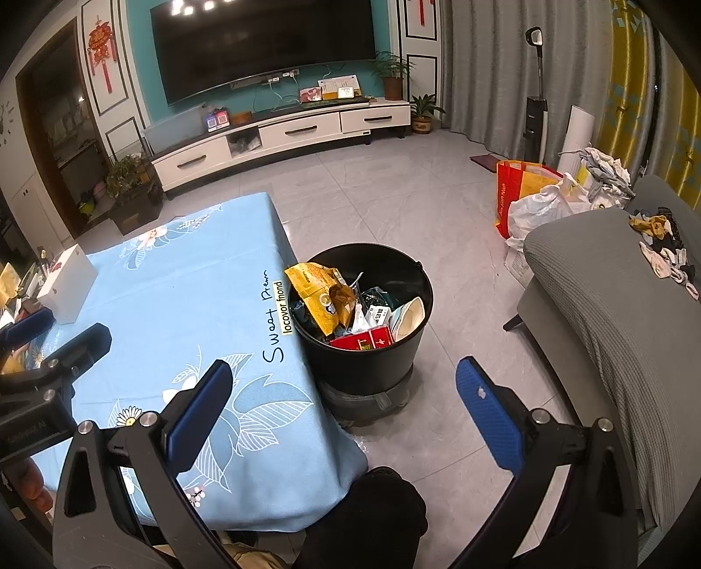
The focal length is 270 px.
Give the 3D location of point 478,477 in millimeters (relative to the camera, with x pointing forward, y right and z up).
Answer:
(513, 347, -508)

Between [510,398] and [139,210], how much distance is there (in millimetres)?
2156

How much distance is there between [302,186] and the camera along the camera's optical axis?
5.125 ft

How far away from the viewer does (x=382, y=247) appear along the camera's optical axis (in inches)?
18.49

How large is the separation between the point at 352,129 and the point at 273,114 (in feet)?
2.031

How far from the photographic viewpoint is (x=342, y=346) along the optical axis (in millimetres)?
398

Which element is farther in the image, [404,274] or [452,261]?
[452,261]

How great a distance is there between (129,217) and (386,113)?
83.92 inches

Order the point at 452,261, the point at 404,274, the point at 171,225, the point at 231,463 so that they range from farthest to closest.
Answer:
the point at 452,261 > the point at 171,225 > the point at 404,274 > the point at 231,463

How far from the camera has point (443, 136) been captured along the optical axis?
209.8cm

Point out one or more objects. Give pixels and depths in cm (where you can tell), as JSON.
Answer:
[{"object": "grey sofa", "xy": [614, 315]}, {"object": "cloth", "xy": [184, 306], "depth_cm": 42.7}, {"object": "bin", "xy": [363, 355], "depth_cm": 33.7}]

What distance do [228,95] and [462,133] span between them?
2.125 metres

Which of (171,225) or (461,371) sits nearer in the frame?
(461,371)

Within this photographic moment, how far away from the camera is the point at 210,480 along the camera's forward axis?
0.774 feet

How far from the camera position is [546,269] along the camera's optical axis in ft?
1.634

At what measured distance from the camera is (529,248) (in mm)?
555

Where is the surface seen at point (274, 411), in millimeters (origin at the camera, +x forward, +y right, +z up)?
(301, -91, -158)

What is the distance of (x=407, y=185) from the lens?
1475mm
